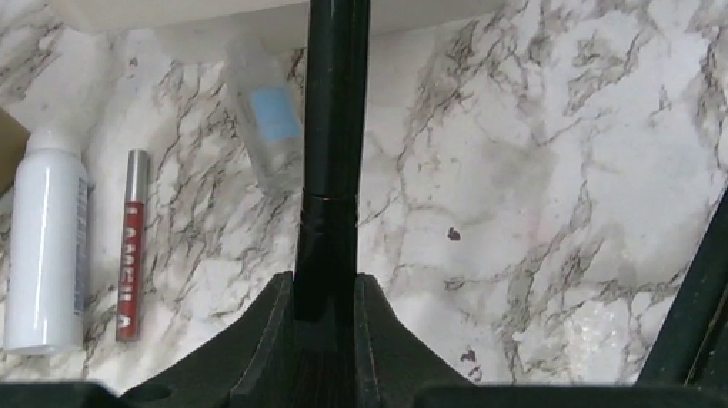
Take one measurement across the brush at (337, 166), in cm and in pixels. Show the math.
Actual size: about 1.3 cm
Opposite edges: (304, 165), (360, 167)
Size in the image = sqrt((360 - 304)^2 + (167 - 165)^2) = 56 px
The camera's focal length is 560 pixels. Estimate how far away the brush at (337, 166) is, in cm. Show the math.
Depth = focal length * actual size / size in the image = 560 * 1.3 / 56 = 13.0 cm
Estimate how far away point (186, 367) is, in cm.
8.6
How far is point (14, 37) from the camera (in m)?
0.446
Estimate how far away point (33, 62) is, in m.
0.437
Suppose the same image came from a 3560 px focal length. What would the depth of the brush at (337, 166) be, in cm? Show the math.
Depth = focal length * actual size / size in the image = 3560 * 1.3 / 56 = 82.6 cm
